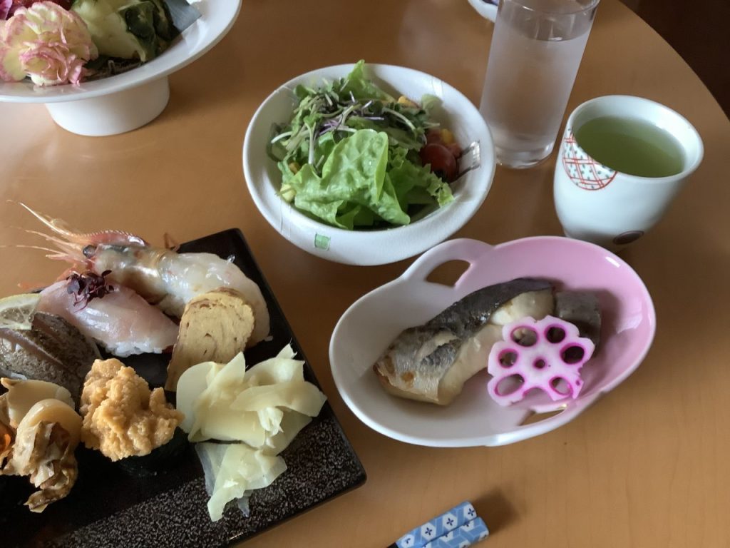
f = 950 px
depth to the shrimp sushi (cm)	54.0
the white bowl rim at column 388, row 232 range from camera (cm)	53.1
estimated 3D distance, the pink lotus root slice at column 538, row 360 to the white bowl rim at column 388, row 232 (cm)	11.0
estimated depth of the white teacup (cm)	51.7
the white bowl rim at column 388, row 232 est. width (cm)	14.1
